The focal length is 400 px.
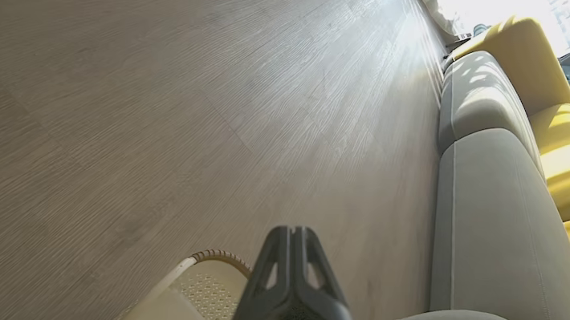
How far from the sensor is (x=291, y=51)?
3.896 feet

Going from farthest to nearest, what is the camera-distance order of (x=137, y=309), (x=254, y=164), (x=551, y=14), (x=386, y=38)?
(x=551, y=14), (x=386, y=38), (x=254, y=164), (x=137, y=309)

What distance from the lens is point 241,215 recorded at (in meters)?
0.730

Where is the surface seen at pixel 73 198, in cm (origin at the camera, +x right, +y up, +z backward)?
(-27.8, -5.1, -52.0)

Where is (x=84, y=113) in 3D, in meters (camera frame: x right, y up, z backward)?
(-0.293, 0.067, -0.589)

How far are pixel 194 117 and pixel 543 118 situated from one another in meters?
2.647

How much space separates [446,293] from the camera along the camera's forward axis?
3.422 feet

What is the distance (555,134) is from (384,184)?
1735 mm

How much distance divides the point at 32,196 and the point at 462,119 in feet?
6.041

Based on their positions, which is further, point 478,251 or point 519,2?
point 519,2

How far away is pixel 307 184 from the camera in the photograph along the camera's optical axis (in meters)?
0.943

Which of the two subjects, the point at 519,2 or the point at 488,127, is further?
the point at 519,2

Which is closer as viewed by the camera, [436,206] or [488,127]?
[436,206]

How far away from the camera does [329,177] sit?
3.391 ft

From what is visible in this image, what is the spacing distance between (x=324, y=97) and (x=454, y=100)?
1201 millimetres

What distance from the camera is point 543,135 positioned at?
2.405m

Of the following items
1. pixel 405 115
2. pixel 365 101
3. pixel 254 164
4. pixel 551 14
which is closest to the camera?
pixel 254 164

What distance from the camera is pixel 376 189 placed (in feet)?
3.975

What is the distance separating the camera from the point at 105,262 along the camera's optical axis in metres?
0.510

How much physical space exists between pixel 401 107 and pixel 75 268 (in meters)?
1.562

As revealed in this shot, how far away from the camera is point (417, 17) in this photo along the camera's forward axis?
3105mm

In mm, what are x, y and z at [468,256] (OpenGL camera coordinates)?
(534, -281, -1100)

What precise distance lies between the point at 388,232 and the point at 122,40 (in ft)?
2.785
